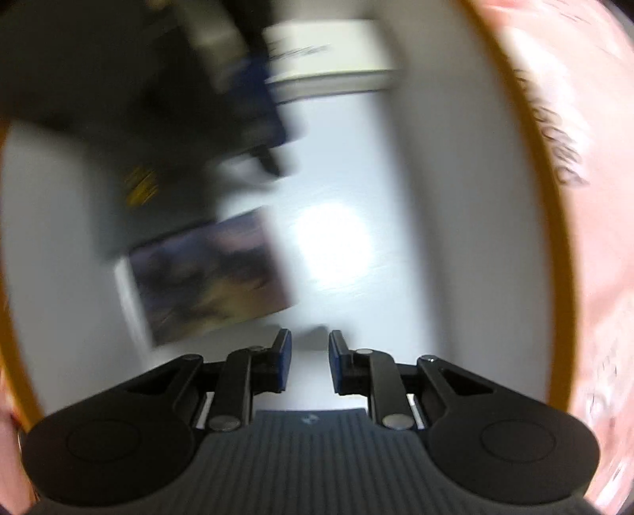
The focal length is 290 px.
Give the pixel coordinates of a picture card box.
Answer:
(213, 277)

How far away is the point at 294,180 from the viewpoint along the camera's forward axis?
0.160 metres

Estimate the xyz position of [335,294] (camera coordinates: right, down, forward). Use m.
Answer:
(0.017, 0.016, 0.163)

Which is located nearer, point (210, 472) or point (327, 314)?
point (210, 472)

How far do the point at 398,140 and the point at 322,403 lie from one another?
165mm

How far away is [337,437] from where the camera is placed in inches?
2.05

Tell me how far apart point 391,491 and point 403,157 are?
0.168 metres

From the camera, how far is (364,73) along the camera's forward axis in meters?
0.152

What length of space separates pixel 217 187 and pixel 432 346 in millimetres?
160

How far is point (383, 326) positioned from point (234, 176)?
4.74 inches

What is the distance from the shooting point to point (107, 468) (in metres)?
0.036

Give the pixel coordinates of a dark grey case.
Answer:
[159, 198]

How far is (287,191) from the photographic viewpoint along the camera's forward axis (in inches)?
6.29

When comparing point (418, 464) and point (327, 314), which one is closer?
point (418, 464)

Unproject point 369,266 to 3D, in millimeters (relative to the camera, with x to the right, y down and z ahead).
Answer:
(36, 1, 164)

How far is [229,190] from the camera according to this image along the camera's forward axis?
0.156 metres

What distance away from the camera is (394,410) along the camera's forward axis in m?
0.061

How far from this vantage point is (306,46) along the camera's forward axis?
0.485ft

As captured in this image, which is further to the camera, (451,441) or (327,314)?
(327,314)
